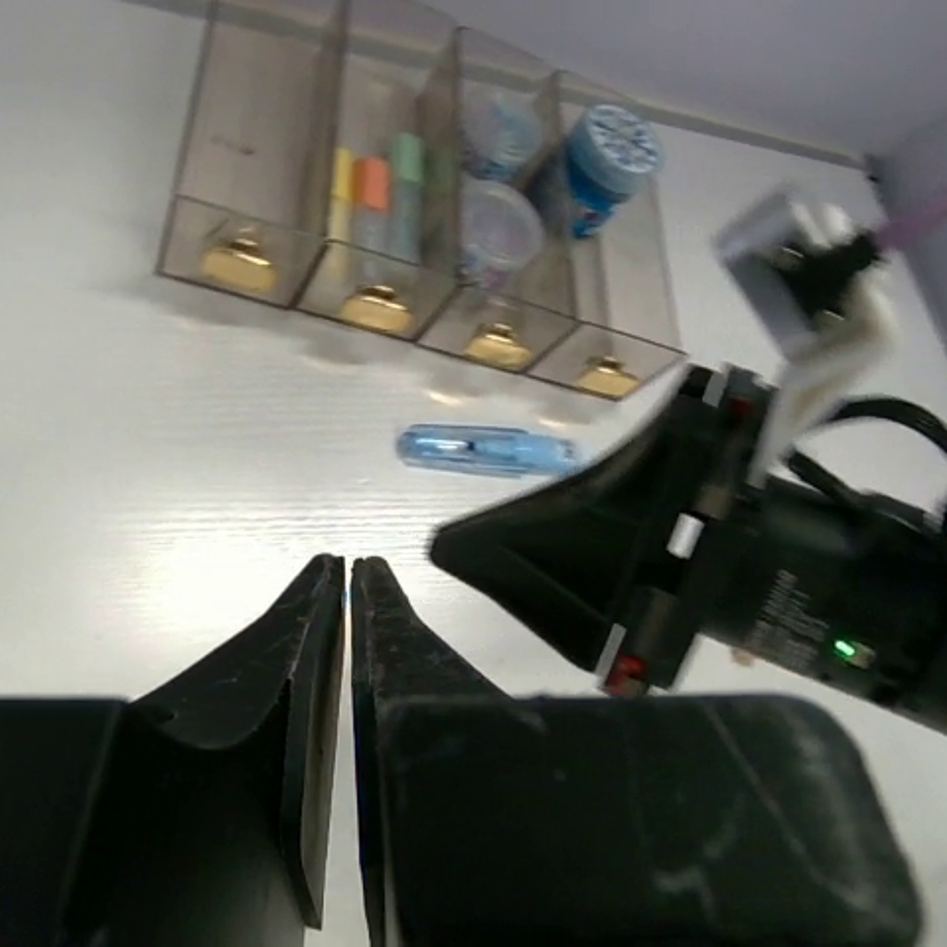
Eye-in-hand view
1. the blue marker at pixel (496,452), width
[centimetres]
3.0 cm
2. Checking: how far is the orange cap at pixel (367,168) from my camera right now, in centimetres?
49.5 cm
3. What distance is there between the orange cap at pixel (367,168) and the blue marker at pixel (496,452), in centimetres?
20.2 cm
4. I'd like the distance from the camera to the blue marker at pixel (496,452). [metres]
0.461 m
